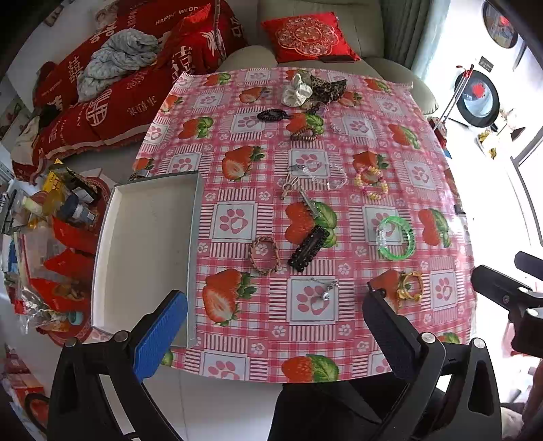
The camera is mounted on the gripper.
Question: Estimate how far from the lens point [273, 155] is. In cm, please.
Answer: Point [273, 155] sits about 38.3 cm away.

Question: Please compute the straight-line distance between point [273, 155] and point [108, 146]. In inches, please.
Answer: 56.4 in or so.

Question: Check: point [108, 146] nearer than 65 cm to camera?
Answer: No

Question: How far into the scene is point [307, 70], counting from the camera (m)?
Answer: Point [307, 70] sits about 0.510 m away.

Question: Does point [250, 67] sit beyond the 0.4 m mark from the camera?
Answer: Yes

